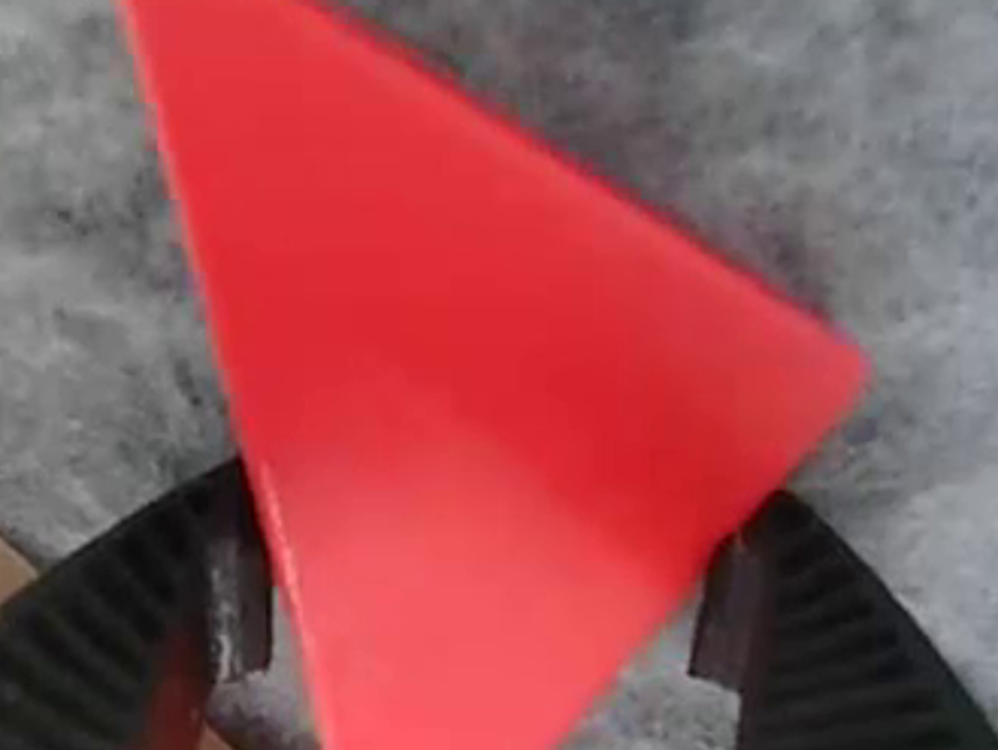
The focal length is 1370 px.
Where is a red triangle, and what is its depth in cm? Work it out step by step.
Pixel: (515, 403)
Endpoints: (233, 404), (735, 269)
Apparent size = √((735 - 233)² + (404 - 269)²) = 520 px
True size ≈ 4.0 cm
Depth = focal length · true size / apparent size = 1370 · 4.0 / 520 = 10.5 cm
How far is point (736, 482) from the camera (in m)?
0.110
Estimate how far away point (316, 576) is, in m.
0.113
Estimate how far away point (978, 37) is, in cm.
10.0
